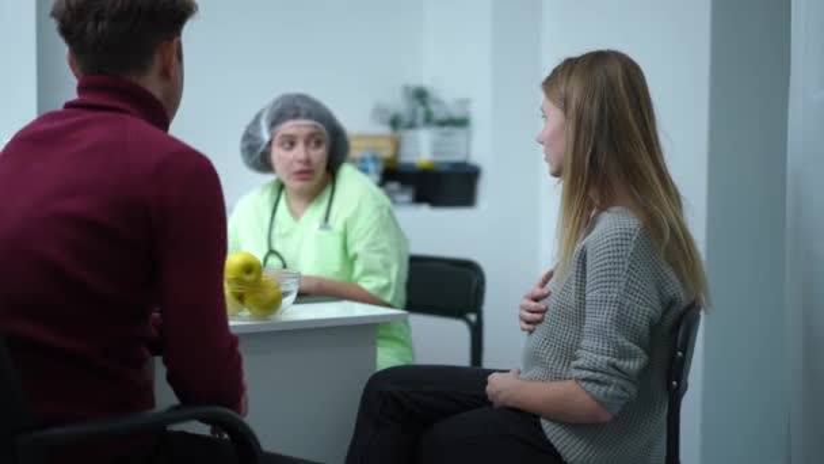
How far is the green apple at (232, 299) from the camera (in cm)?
316.4
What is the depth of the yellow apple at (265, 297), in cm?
314.7
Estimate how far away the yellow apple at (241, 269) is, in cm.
312.8
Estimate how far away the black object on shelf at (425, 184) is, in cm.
571.5
